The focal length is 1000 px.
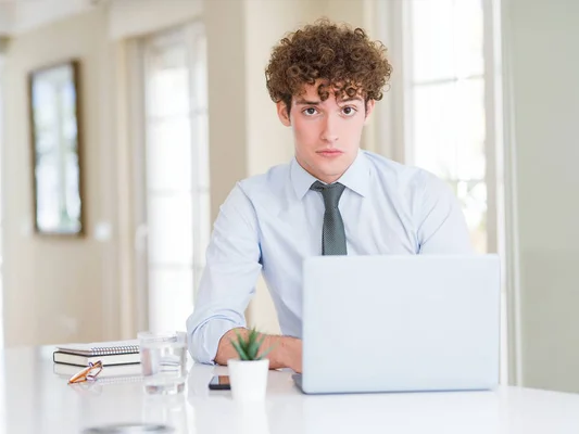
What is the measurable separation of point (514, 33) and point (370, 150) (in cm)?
96

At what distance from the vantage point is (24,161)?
743cm

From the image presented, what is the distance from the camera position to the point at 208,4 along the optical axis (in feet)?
15.2

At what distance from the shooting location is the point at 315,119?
240 cm

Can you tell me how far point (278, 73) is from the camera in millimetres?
2529

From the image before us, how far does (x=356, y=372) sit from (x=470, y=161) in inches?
93.9

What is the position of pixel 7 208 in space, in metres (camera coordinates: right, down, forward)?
(-2.18, -0.06, 7.72)

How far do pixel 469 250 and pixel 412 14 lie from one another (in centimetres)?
213

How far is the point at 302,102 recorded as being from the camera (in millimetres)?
2412

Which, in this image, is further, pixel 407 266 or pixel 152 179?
pixel 152 179

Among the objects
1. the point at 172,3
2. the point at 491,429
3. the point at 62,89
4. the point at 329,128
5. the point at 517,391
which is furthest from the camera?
the point at 62,89

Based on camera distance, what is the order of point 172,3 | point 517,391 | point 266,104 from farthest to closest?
1. point 172,3
2. point 266,104
3. point 517,391

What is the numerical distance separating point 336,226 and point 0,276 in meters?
6.00

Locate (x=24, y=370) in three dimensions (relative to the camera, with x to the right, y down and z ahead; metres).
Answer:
(-0.59, 0.34, 2.21)

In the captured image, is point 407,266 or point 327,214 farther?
point 327,214

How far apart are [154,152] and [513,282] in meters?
2.96

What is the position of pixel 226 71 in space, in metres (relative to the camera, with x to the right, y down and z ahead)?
(-0.29, -0.67, 4.55)

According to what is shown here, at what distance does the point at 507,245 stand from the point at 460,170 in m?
0.57

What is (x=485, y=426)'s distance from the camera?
4.97ft

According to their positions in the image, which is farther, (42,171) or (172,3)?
(42,171)

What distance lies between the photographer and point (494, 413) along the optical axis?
1608 millimetres

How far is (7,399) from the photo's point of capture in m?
1.85

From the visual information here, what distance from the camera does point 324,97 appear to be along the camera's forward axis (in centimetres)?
239
